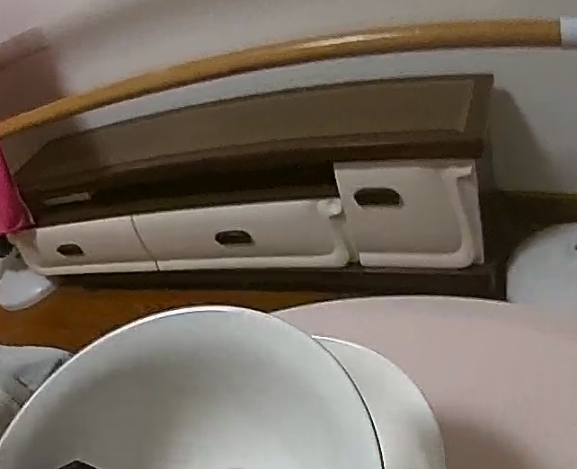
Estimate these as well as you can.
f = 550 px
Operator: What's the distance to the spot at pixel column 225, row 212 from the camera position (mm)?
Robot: 1219
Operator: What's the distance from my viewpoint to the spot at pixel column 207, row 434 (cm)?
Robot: 16.1
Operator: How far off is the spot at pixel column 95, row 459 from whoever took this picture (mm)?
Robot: 156
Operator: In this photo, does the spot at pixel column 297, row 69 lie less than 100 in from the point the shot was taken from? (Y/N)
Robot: Y
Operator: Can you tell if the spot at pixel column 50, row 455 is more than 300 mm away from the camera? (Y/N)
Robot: N
